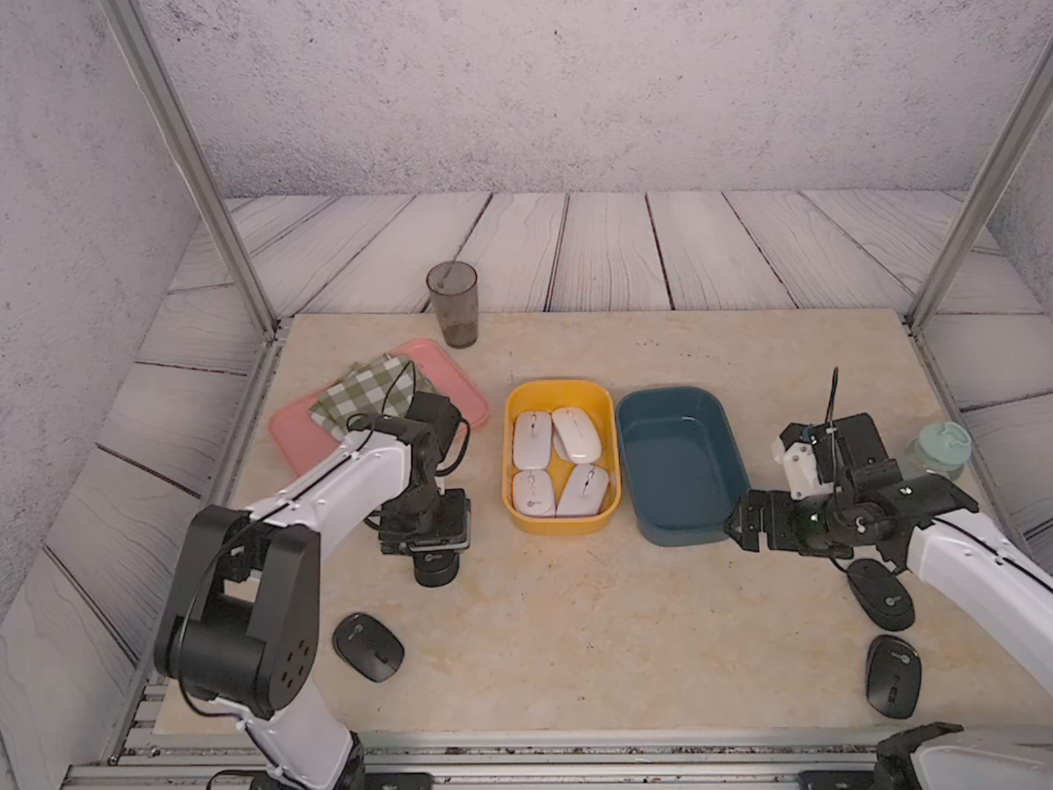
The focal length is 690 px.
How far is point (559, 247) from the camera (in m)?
1.163
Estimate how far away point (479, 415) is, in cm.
109.6
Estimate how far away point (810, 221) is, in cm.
112.8
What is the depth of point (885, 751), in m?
0.680
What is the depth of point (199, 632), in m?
0.473
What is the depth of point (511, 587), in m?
0.924
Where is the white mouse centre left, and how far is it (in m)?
(531, 431), 1.050 m
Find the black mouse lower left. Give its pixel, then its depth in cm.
(360, 640), 84.9 cm
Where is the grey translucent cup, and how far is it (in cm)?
(454, 285), 118.0 cm
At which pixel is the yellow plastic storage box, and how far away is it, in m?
(594, 399), 1.050 m
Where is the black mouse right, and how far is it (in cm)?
(892, 666), 82.4 cm
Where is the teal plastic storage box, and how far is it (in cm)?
(677, 471), 117.2 cm
